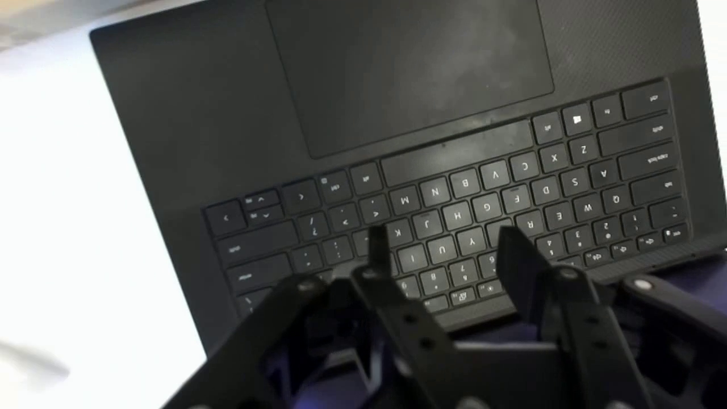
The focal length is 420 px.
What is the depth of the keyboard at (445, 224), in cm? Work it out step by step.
Real size ≈ 28.4 cm
Edge pixels: (229, 283), (679, 161)
Apparent size = √((679 − 229)² + (283 − 161)²) = 466 px
Distance = focal length × real size ÷ apparent size = 420 × 28.4 ÷ 466 = 25.6 cm
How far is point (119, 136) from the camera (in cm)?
23.2
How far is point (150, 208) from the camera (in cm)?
24.0
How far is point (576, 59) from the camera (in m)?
0.24
